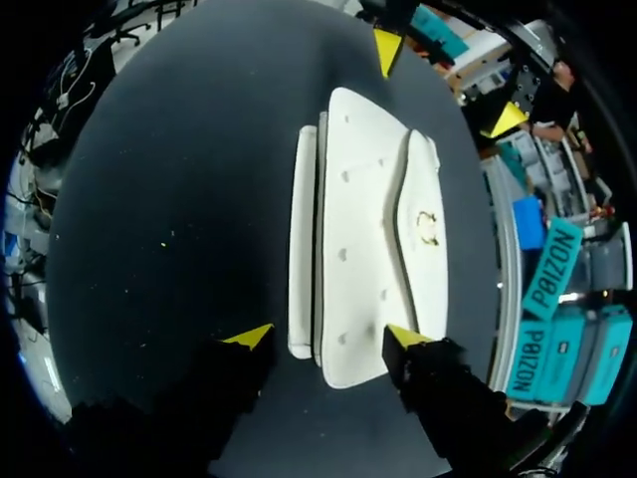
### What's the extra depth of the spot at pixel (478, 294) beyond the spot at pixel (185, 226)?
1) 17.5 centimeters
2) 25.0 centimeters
1

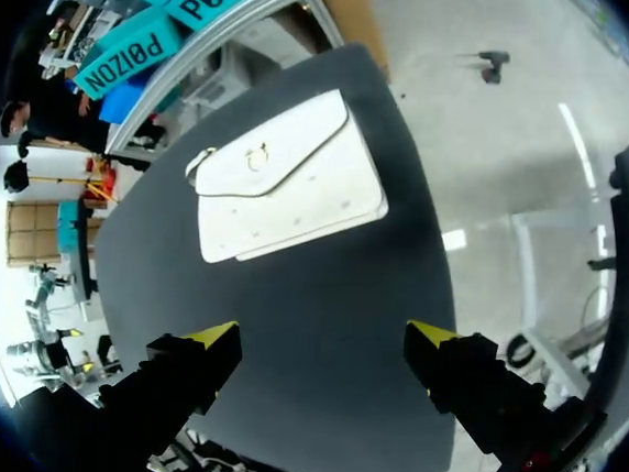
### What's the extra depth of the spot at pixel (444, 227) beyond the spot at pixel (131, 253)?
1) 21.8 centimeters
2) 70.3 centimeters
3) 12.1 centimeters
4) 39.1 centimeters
4

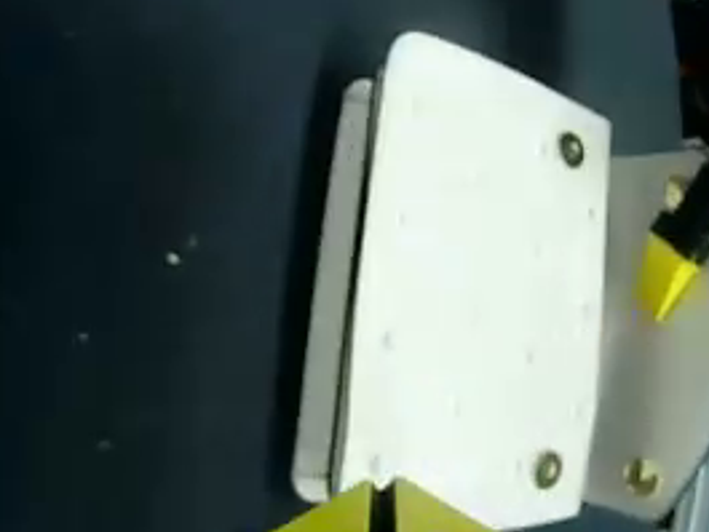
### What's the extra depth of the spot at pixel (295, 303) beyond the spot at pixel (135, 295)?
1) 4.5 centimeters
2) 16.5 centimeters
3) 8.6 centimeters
1

